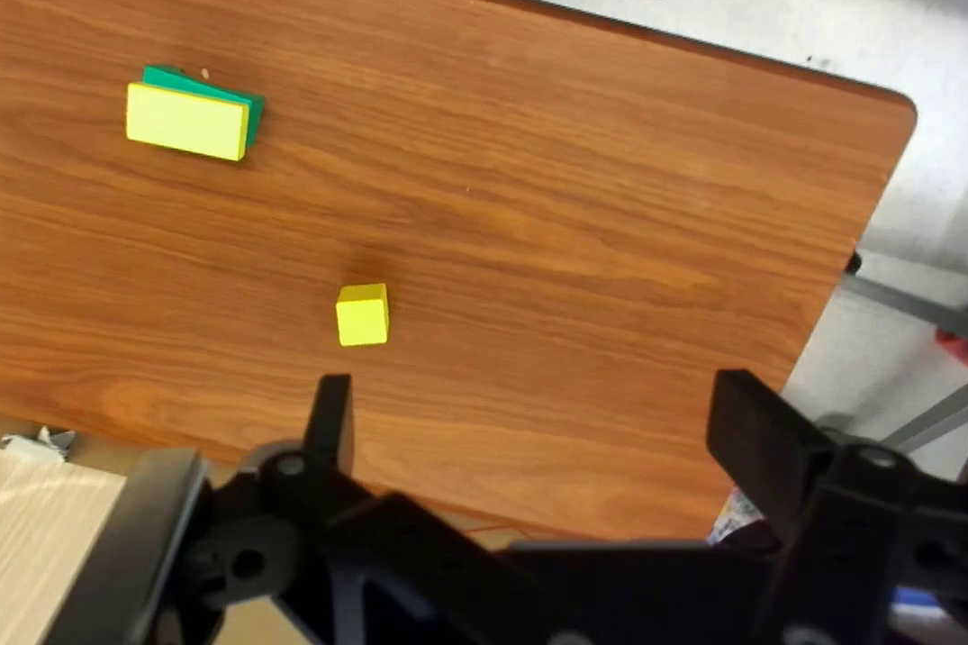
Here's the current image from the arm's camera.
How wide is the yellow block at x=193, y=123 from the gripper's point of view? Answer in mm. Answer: Probably around 28 millimeters.
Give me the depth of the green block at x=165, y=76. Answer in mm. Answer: Estimated at 357 millimeters.
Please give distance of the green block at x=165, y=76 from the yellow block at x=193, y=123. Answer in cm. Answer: About 3.7 centimeters apart.
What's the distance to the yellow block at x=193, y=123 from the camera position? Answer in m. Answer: It's roughly 0.345 meters from the lens.
